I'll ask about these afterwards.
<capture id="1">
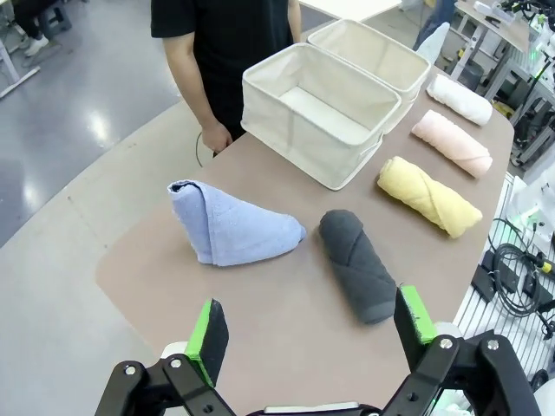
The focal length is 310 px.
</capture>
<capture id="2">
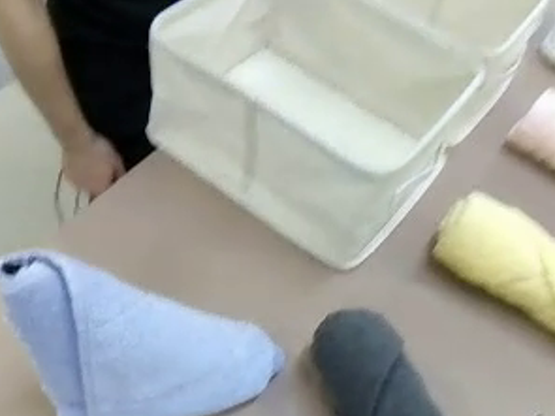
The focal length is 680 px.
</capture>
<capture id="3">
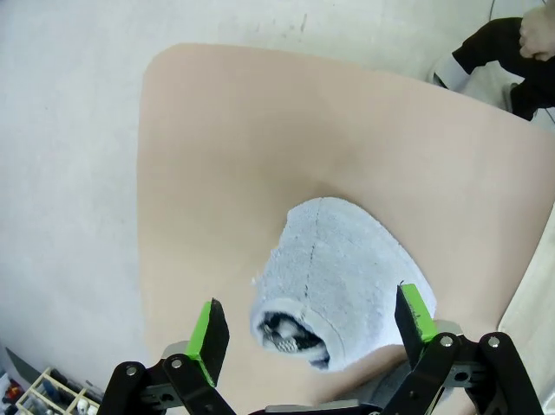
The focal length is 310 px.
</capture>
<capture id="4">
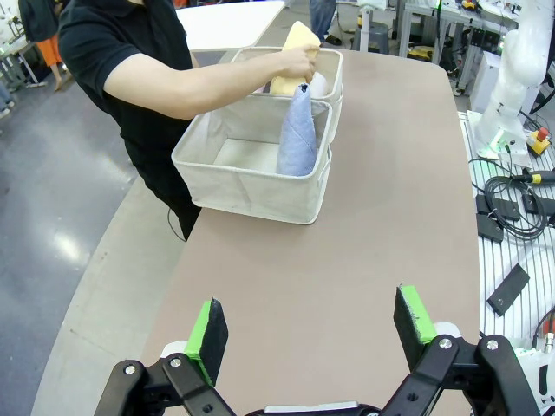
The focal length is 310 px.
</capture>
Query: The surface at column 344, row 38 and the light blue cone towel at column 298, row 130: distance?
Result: 285.2 cm.
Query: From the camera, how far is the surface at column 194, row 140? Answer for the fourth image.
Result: 63.7 cm.
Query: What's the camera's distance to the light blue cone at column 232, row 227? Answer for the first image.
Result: 45.2 cm.
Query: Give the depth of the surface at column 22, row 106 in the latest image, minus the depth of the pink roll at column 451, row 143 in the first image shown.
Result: 232.8 cm.
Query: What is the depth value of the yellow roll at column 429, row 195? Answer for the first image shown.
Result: 58.4 cm.
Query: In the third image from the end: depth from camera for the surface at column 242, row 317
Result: 62.1 cm.
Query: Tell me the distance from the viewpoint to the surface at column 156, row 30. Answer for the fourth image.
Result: 59.4 cm.
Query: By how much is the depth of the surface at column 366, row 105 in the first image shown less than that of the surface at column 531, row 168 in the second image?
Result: 11.7 cm.
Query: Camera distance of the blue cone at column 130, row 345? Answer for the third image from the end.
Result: 45.7 cm.
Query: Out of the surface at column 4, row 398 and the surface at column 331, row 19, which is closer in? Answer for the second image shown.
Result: The surface at column 4, row 398.
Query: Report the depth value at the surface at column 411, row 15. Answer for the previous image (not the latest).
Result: 91.6 cm.
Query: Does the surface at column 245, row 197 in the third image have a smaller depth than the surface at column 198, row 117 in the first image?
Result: Yes.
